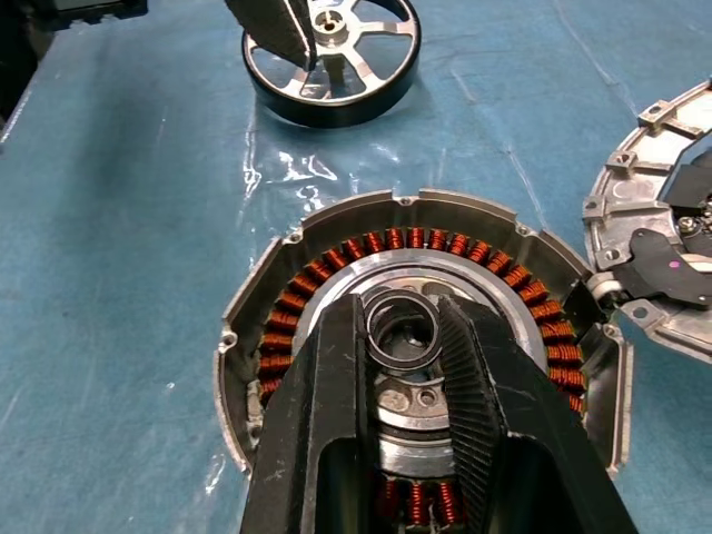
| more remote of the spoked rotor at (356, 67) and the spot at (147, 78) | the spot at (147, 78) |
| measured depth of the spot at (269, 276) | 0.12m |
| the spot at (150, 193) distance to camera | 0.18m |
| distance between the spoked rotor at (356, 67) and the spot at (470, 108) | 0.06m |
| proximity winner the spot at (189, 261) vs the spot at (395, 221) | the spot at (395, 221) |
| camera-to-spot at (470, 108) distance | 0.20m |
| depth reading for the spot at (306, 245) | 0.12m |
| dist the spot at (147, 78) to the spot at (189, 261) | 0.14m |
